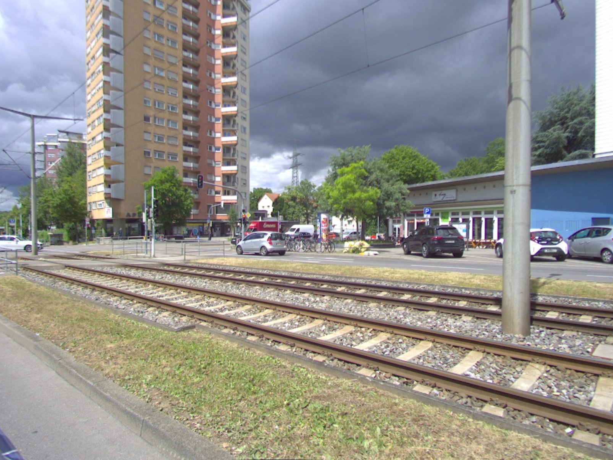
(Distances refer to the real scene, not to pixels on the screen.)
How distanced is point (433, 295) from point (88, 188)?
2876 inches

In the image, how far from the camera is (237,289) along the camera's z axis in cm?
1059

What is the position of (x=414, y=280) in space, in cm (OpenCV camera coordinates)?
(307, 140, 1114)

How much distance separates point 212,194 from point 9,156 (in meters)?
48.6

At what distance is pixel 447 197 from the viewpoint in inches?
1459

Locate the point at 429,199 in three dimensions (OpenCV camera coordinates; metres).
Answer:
(12.34, -2.95, 39.50)

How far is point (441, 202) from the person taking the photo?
38.0m

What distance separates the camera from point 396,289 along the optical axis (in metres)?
9.91

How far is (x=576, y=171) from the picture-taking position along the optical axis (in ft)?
87.1

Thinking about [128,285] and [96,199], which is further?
[96,199]

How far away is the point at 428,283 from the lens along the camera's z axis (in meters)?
10.5

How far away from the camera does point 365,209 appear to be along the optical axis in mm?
24770

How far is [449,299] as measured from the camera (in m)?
9.03

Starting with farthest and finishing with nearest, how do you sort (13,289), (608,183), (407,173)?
(407,173), (608,183), (13,289)

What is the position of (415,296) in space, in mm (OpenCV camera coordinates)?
(2605, 1566, 9429)

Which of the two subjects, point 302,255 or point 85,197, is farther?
point 85,197

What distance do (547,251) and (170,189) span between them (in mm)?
45862

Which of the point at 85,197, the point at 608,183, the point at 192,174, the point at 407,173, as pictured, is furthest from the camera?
the point at 85,197

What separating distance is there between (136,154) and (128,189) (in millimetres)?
5752

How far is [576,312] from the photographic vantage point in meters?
7.49

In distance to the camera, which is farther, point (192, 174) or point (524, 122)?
point (192, 174)

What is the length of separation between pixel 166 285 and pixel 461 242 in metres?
15.6

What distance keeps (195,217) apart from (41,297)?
205 feet
